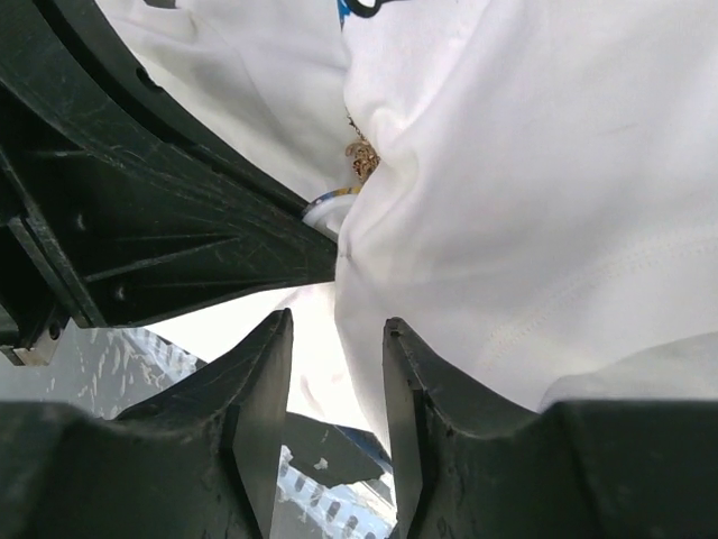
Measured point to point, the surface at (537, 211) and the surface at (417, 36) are 6.1cm apart.
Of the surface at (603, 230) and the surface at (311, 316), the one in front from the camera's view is the surface at (603, 230).
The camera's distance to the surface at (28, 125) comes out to 11.2cm.
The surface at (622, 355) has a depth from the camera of 14.7cm.
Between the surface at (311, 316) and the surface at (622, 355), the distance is 11.0cm.
